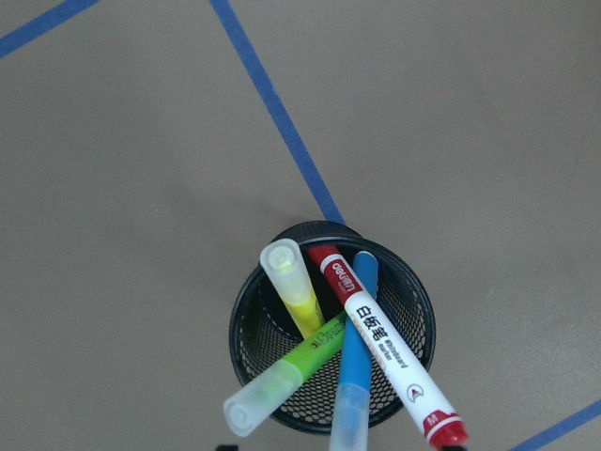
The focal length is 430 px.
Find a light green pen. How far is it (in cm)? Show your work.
Location: (254, 403)
Endpoints: (278, 360), (300, 384)
Span in the image = √((300 - 278)² + (384 - 360)²) = 33 px
True span ≈ 1.4 cm
Depth = focal length × true span / span in the image = 430 × 1.4 / 33 = 18.2 cm
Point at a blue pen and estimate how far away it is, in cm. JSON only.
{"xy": [351, 408], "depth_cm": 18.0}
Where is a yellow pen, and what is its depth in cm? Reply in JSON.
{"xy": [283, 262], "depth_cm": 16.5}
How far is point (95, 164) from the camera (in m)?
0.269
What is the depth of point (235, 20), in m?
0.264
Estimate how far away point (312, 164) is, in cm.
27.4
